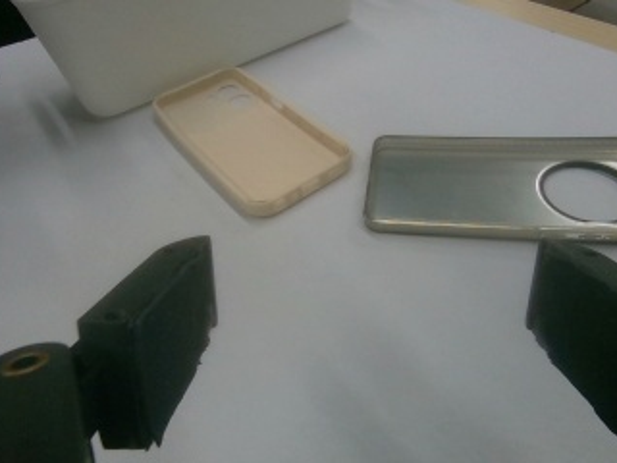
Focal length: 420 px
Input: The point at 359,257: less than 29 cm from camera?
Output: yep
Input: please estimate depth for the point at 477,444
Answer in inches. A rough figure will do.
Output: ~6 in
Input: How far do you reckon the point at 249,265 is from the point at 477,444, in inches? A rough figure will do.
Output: ~5 in
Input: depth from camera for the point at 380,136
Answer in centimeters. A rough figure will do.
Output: ~29 cm
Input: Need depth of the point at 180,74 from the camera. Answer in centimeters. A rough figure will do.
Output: ~35 cm
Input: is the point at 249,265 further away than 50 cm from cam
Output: nope
